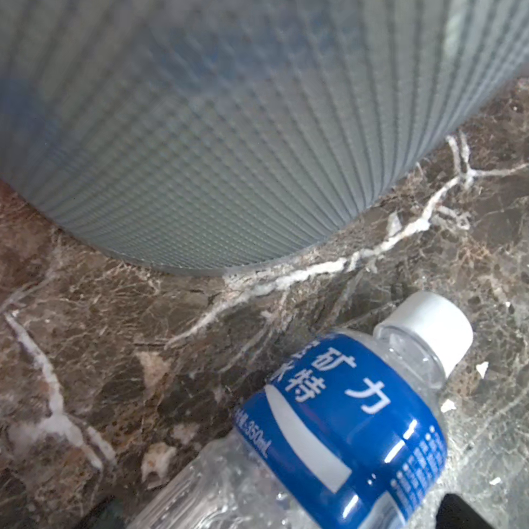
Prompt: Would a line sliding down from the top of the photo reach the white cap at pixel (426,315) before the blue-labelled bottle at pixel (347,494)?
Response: Yes.

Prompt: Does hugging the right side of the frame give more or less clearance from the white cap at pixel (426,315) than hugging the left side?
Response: Less.

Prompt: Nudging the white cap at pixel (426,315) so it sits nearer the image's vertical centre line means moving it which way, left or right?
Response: Left.

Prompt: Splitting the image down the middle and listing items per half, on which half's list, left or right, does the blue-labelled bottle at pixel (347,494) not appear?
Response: Left.

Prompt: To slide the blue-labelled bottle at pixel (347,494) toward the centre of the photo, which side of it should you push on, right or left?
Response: Right.

